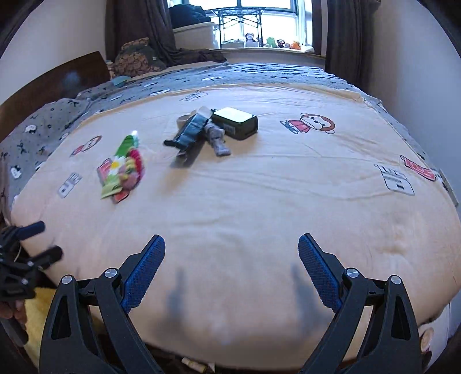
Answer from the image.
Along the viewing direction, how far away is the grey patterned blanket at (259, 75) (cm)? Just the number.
62
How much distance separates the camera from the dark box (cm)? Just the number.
27
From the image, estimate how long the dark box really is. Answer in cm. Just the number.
8
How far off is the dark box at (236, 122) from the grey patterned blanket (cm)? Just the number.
52
